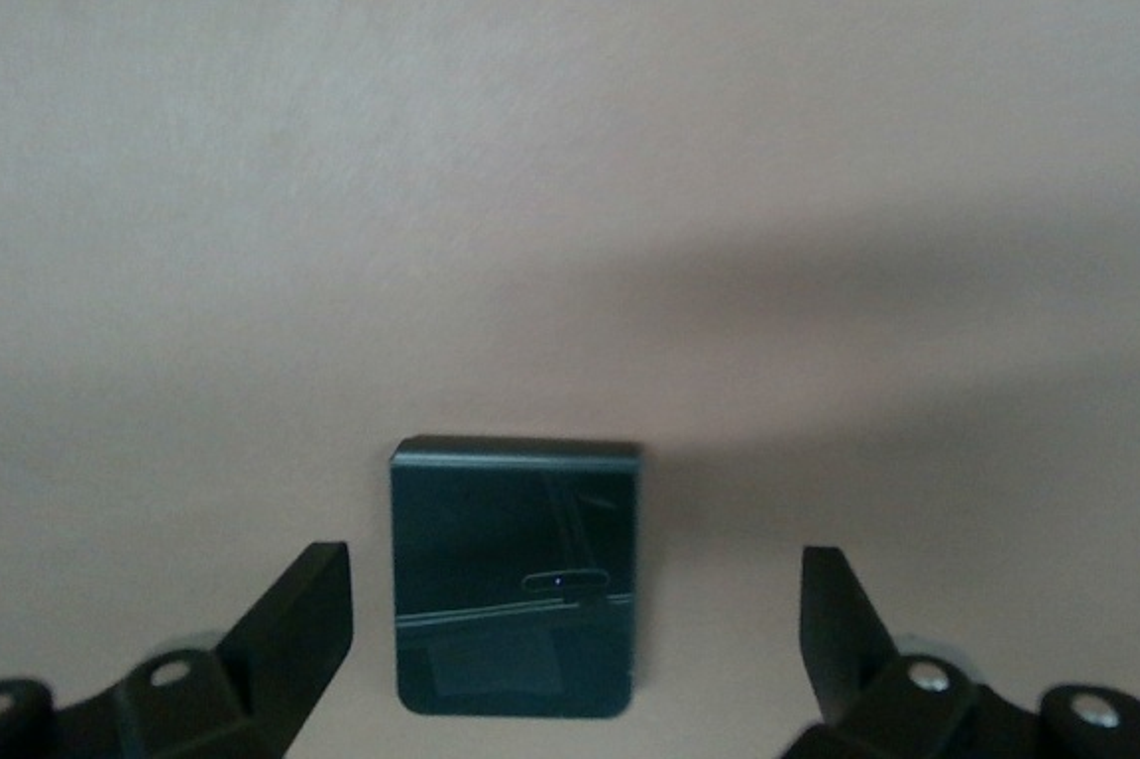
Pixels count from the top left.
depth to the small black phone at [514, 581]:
23cm
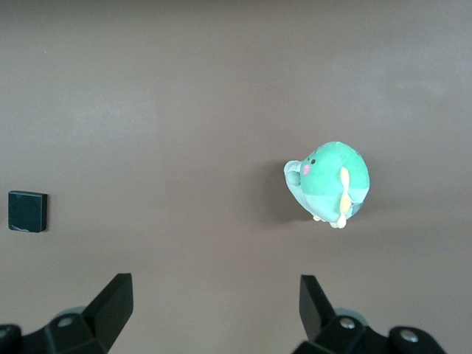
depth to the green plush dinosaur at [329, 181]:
41cm
